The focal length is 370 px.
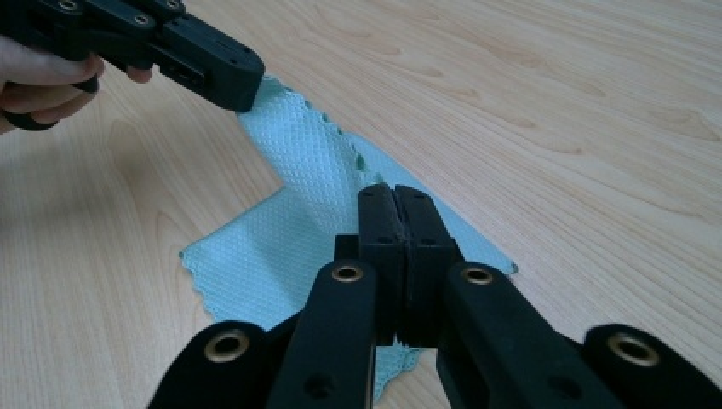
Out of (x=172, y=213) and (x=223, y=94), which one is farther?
(x=172, y=213)

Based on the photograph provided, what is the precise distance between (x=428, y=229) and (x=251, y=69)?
0.11m

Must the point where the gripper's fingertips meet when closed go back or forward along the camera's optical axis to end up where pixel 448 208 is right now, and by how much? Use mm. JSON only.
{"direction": "forward", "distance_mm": 94}

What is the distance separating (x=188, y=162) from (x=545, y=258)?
23.5cm

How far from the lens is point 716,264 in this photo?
0.555 feet

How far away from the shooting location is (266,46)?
35.0 centimetres

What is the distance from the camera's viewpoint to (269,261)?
0.20 metres

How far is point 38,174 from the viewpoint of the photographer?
274 mm

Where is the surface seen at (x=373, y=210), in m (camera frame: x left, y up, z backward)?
(-0.003, -0.002, -0.090)

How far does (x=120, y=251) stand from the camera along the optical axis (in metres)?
0.22

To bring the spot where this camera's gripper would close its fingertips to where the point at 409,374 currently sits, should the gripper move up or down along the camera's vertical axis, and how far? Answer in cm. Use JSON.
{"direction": "down", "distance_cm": 6.6}

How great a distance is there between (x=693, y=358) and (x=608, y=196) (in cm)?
8.4

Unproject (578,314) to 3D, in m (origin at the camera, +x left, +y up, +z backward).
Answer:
(-0.097, -0.049, -0.163)

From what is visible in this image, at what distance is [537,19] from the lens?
0.32 meters

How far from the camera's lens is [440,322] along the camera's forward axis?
0.08 metres

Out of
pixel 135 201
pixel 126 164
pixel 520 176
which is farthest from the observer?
pixel 126 164

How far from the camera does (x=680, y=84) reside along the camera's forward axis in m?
0.25

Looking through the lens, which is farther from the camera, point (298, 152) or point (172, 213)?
point (172, 213)

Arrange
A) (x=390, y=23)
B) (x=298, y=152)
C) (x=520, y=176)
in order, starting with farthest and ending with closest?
(x=390, y=23) > (x=520, y=176) > (x=298, y=152)

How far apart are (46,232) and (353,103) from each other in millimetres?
222

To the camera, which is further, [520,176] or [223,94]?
[520,176]

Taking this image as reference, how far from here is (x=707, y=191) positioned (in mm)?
194

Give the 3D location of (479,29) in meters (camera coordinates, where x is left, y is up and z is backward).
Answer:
(-0.104, 0.153, -0.323)

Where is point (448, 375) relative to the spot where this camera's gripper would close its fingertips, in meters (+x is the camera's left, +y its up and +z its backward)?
(-0.008, -0.027, 0.041)

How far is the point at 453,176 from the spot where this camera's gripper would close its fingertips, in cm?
12.2

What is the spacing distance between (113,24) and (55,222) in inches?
6.61

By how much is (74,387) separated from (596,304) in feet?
0.80
